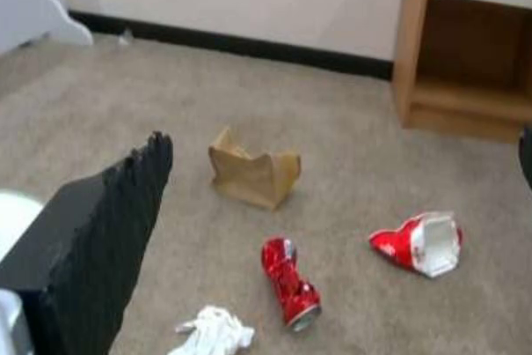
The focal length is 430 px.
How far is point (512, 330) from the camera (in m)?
0.660
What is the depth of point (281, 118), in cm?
114.9
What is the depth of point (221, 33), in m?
1.491
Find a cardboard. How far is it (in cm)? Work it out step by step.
Location: (261, 180)
Edge pixels: (208, 154), (292, 186)
Span in pixels = sqrt((292 - 208)**2 + (186 - 154)**2) = 90 px
Real span ~ 16.4 cm
Depth = focal length * real span / span in pixels = 430 * 16.4 / 90 = 78.4 cm
